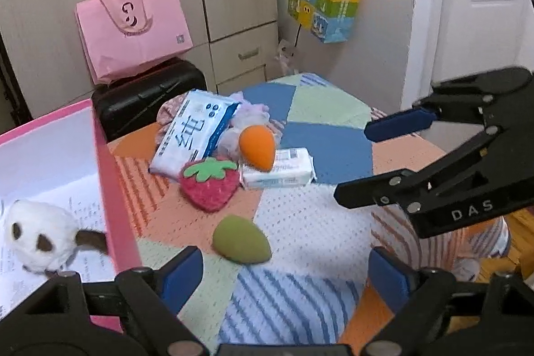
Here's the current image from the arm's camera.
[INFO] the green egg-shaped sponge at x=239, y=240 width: 4.1 cm
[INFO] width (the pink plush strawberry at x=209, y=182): 6.3 cm
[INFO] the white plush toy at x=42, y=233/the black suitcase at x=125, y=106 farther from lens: the black suitcase
